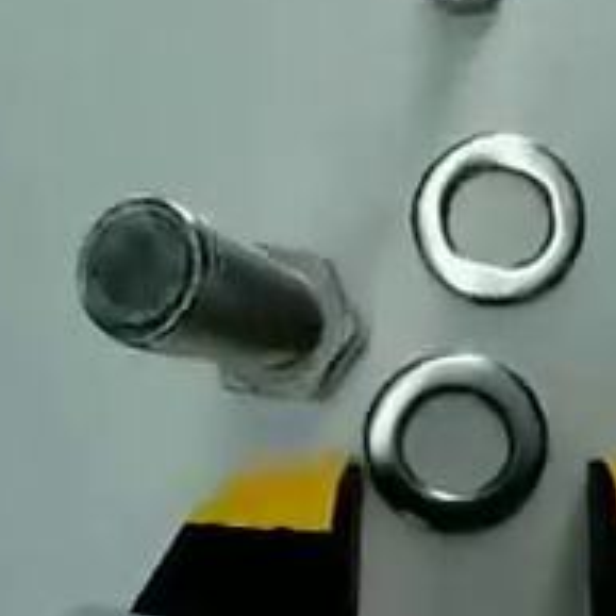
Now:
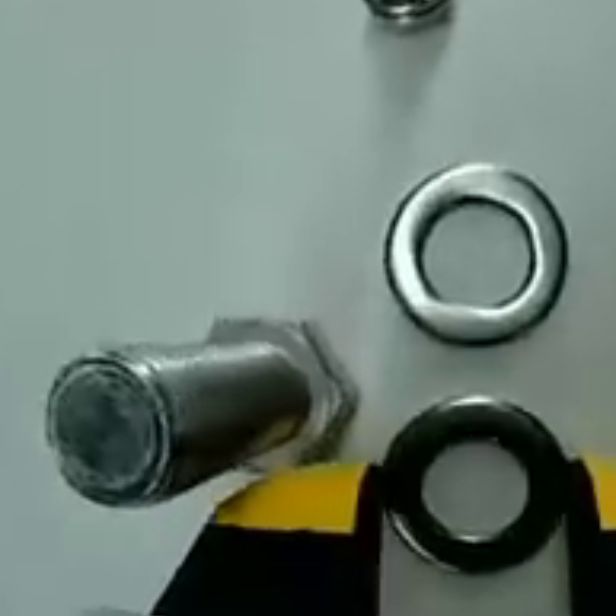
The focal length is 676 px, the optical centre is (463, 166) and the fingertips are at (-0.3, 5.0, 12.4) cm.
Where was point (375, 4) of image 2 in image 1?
out of view
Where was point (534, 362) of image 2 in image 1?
[540, 327]
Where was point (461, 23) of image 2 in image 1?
[508, 8]
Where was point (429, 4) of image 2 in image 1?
out of view
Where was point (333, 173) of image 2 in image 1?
[368, 131]
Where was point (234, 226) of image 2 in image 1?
[270, 165]
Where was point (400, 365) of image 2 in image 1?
[411, 311]
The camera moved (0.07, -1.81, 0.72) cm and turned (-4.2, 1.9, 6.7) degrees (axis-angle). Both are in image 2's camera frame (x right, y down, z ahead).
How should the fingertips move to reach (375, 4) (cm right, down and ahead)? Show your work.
In image 1: out of view, so can't triangulate
Estimated depth: about 14.0 cm
Right of the camera = (x - centre x) * depth / focal length = (375 - 463) * 14.0 / 676 = -1.8 cm
Down from the camera = (y - centre y) * depth / focal length = (4 - 166) * 14.0 / 676 = -3.4 cm
From the fingertips = (right, down, depth) - fingertips = (-1.8, -3.4, 14.0) - (-0.3, 5.0, 12.4) = (-1.5, -8.4, 1.6) cm
Between the fingers? no
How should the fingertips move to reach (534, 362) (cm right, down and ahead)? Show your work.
In image 1: (540, 327)
Lens distortion: small
With the camera's turn undone = (540, 327) rotated by (4.2, -1.9, -6.7) degrees = (532, 267)
Shift in y = 267 - 362 = -95 px
Pixels from centre = 267 - 166 = 101 px
Depth = (focal length * move down - pixels from centre * move ahead) / shift = (676 * (-1.81) - 101 * 0.72) / (-95) = (-1223.56 - 72.72) / (-95) = -1296.28 / (-95) = 13.6 cm
Right of the camera: about 1.5 cm
Down from the camera: about 4.1 cm
From the fingertips = (right, down, depth) - fingertips = (1.5, 4.1, 13.6) - (-0.3, 5.0, 12.4) = (1.8, -0.9, 1.2) cm
Between the fingers? maybe
